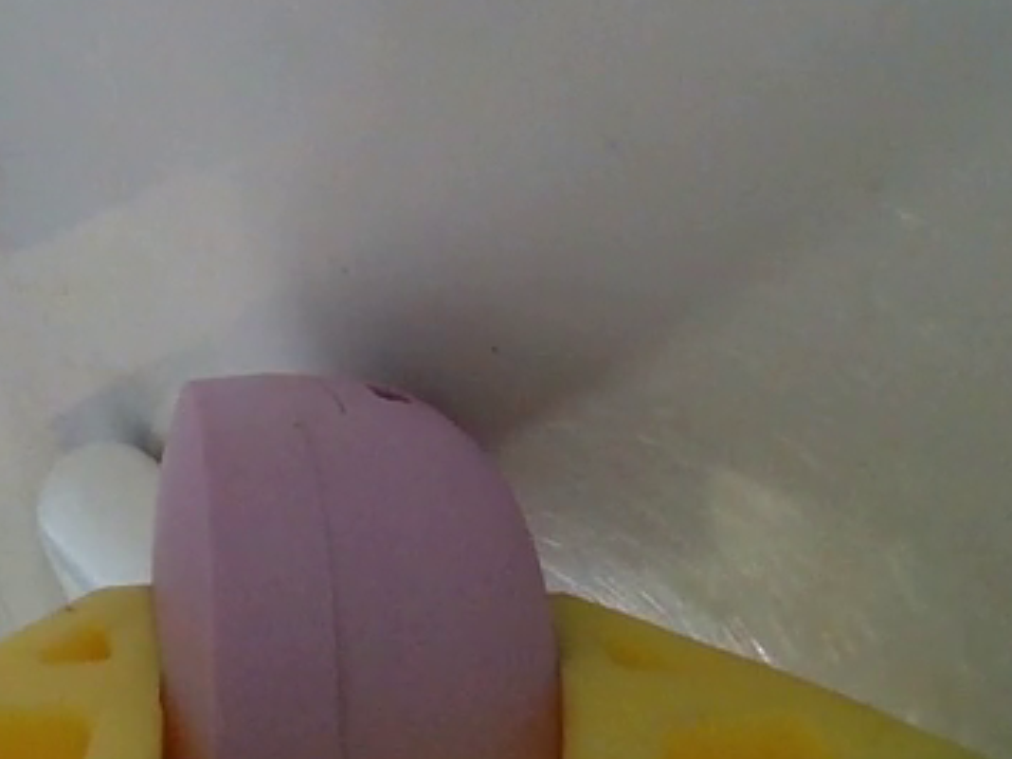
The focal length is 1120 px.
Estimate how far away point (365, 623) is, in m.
0.072
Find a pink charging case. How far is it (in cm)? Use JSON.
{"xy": [359, 641], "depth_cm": 7.2}
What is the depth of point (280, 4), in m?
0.101
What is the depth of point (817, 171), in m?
0.065
